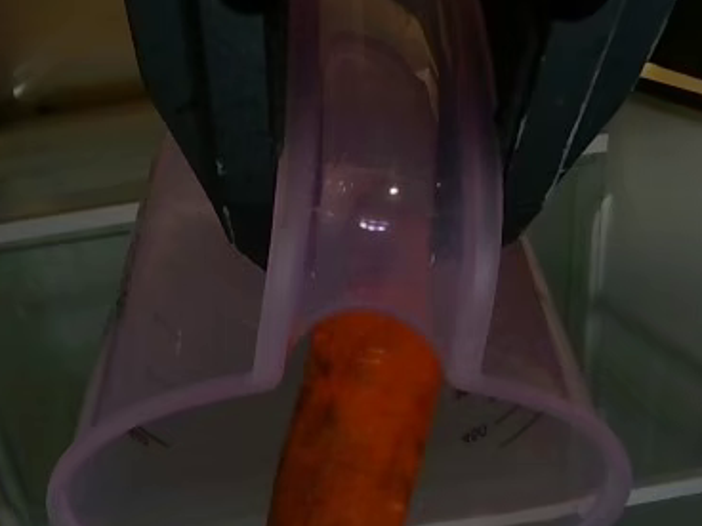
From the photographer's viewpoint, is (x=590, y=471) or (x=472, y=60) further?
(x=590, y=471)

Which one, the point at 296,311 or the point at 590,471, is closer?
the point at 296,311

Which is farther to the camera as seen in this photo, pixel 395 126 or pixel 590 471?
pixel 590 471

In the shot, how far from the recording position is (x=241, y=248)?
84 mm

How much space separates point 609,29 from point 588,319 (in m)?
0.506

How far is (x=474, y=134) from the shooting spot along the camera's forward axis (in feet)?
0.261

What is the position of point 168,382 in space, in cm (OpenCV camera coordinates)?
(-2.3, 1.5, 9.5)

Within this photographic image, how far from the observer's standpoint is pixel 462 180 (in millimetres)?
80

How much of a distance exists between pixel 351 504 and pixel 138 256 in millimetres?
49

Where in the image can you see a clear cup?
(472, 465)

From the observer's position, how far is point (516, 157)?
77 millimetres

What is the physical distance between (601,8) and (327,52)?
1.06 inches

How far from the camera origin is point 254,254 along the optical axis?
0.275 ft

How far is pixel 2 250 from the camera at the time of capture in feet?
1.495

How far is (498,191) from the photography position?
0.262 feet

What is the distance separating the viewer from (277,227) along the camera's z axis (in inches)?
3.07

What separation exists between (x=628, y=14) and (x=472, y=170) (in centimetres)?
2.0

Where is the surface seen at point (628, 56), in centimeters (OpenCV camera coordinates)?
(2.4, -1.8, 7.1)
